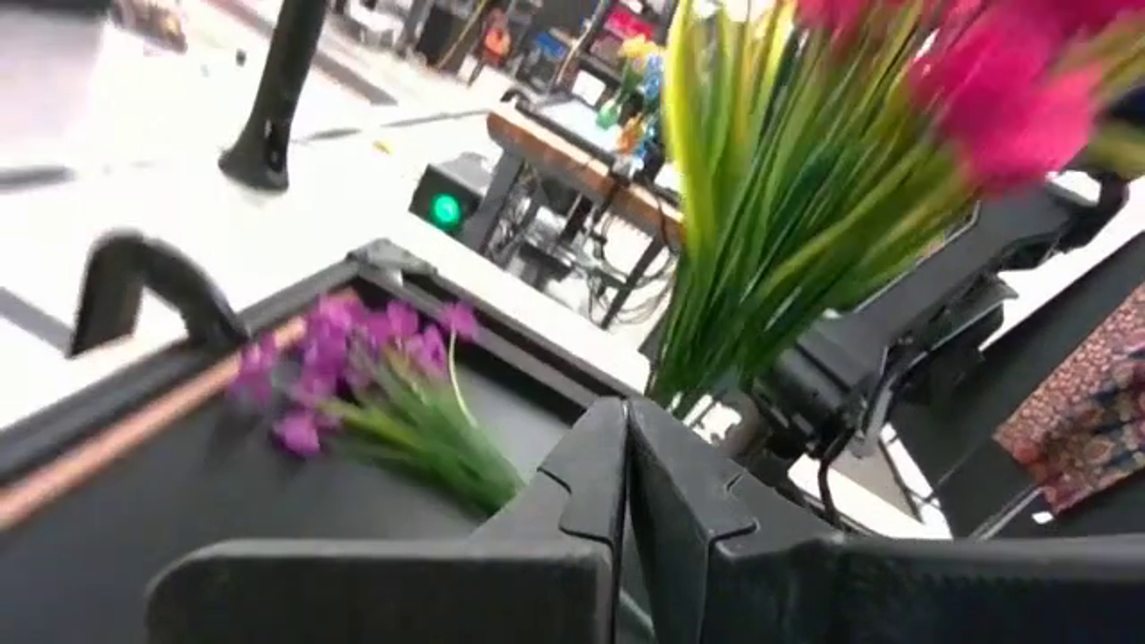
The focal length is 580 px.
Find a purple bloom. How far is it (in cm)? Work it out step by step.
Position in the image: (260, 355)
Edges: (249, 395), (268, 335)
Span in the image = sqrt((268 - 249)^2 + (395 - 335)^2) = 63 px
Actual span ≈ 3.8 cm
Depth = focal length * actual span / span in the image = 580 * 3.8 / 63 = 35.0 cm
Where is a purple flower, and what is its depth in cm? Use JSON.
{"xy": [458, 321], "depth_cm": 44.4}
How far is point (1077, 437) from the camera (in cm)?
226.8
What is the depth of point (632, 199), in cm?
139.6
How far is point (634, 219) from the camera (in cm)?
141.0
